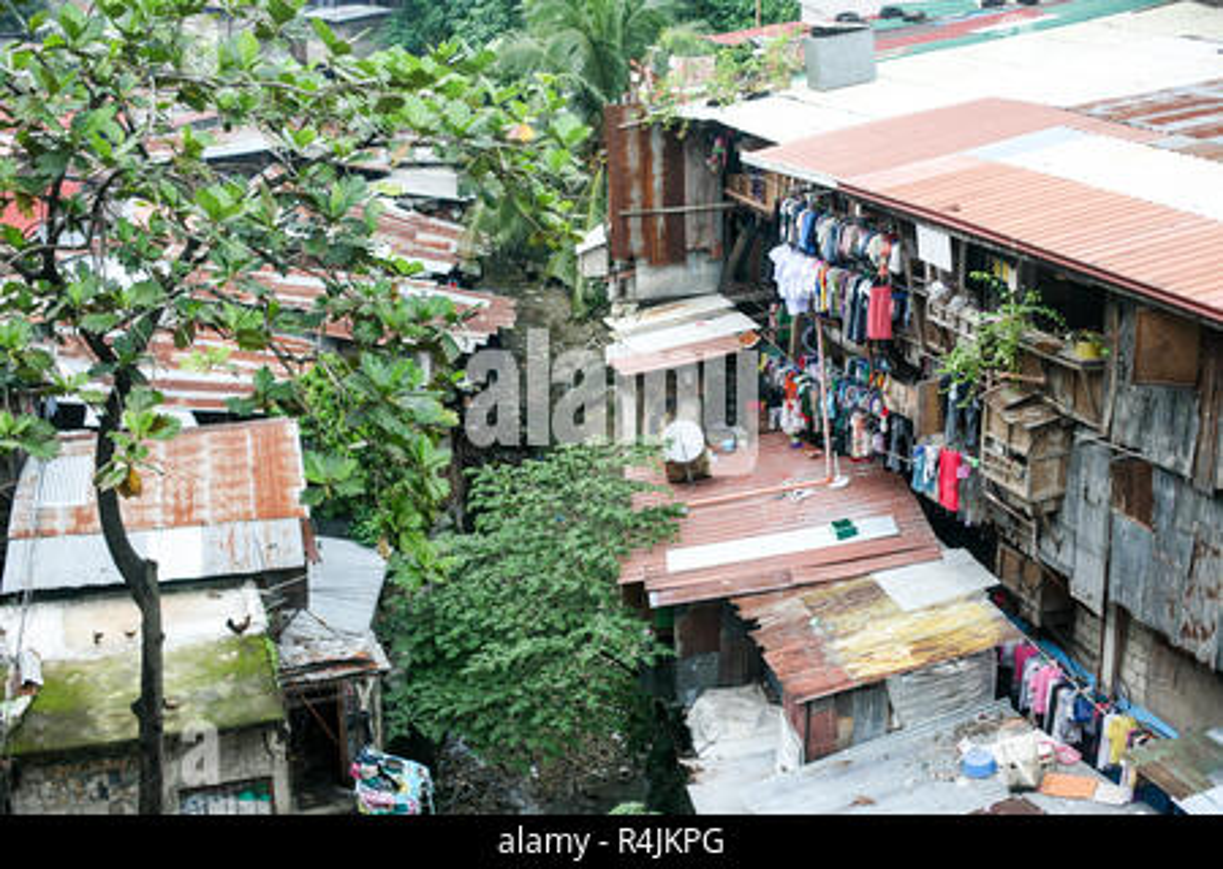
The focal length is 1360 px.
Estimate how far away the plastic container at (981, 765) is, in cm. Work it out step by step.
Endpoints: (960, 764), (997, 764)
Physical span: about 31.7 cm
Span in the image = 997 - 960 = 37 px
Distance from the camera = focal length * physical span / span in the image = 1360 * 31.7 / 37 = 1165.2 cm
